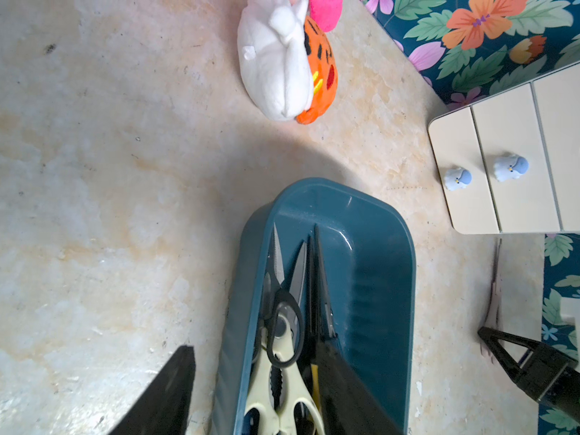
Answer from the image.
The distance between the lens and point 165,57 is 18 cm.
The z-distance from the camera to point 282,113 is 19 cm.
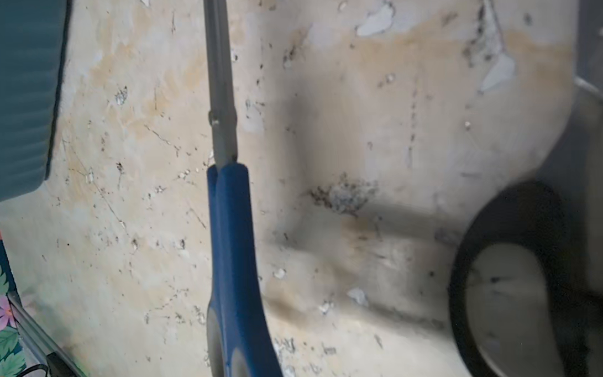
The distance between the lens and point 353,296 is 12 cm.
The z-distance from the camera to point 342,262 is 12 cm.
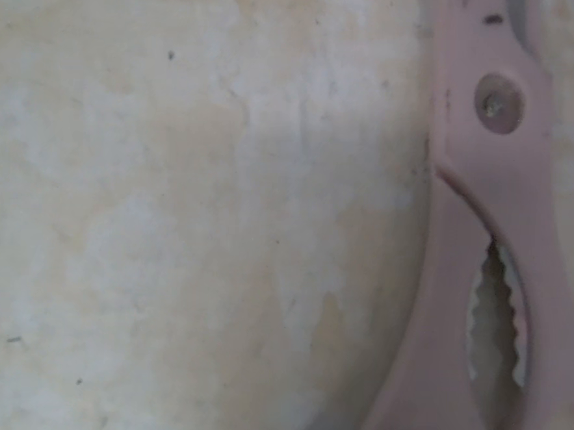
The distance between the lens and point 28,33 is 10 cm.
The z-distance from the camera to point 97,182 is 10 cm.
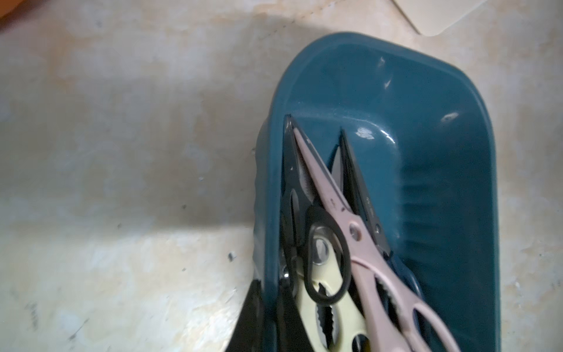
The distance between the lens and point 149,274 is 14 cm.
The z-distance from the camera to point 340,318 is 11 cm.
